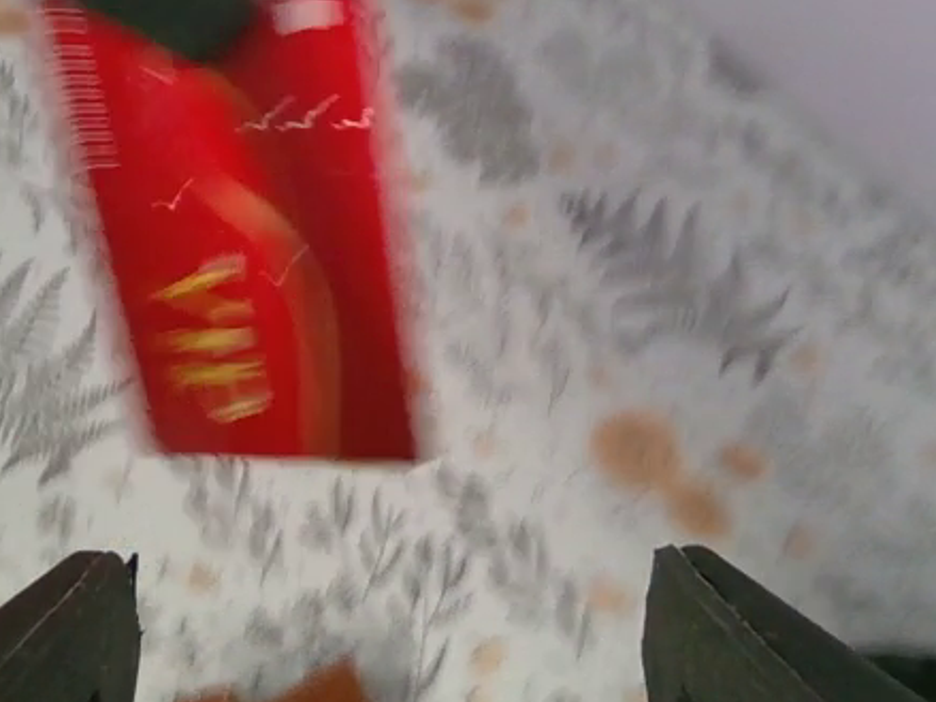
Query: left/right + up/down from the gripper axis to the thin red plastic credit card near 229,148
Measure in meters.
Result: left by 0.026, up by 0.030
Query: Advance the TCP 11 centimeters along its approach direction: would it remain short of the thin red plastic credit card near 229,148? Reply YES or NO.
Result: NO
